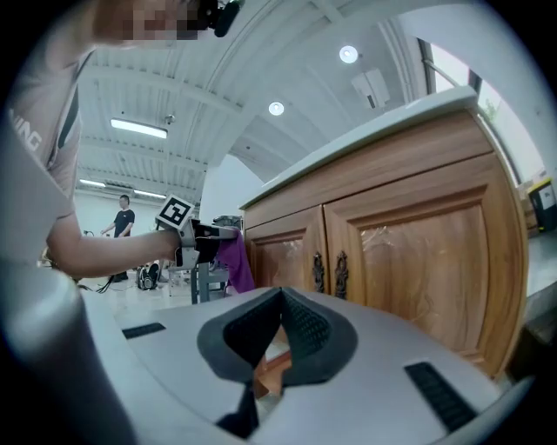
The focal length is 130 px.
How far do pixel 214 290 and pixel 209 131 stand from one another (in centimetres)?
280.8

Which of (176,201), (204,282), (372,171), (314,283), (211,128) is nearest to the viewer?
(372,171)

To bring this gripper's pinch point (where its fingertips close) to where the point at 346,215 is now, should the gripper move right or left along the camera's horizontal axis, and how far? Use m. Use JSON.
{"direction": "right", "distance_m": 0.104}

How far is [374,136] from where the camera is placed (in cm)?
14.9

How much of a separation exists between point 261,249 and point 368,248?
0.256m

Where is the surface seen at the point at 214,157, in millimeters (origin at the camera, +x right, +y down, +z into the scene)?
(-1562, -1542, 2619)

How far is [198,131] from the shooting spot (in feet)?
6.669

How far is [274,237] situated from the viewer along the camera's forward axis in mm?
305

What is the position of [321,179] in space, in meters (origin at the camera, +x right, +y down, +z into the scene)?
(0.070, -0.082, 0.224)

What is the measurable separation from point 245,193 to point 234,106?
267.9 cm

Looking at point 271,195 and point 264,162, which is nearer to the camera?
point 271,195

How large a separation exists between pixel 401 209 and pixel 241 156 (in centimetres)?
824.4

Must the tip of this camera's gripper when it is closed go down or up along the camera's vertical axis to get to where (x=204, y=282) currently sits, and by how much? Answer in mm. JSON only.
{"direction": "down", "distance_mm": 319}

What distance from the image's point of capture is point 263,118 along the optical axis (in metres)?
4.816

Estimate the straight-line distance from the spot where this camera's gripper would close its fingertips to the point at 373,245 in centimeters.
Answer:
14.3

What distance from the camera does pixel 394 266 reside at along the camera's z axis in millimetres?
133

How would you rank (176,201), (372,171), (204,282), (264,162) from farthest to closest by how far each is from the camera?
(264,162) > (204,282) > (176,201) > (372,171)

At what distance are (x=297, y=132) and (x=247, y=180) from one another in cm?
391.8

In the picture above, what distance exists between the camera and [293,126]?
541.0 centimetres

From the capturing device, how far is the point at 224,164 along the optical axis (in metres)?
3.684

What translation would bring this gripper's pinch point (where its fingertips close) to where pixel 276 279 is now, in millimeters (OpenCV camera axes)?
(-8, 74, 183)

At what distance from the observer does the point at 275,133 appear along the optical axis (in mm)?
5743

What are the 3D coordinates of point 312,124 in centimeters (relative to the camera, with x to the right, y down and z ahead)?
(144.4, -480.0, 530.1)

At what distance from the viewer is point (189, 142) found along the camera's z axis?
220.5cm

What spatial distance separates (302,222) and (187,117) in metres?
2.976

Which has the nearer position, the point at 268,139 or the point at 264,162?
the point at 268,139

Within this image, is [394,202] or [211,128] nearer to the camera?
[394,202]
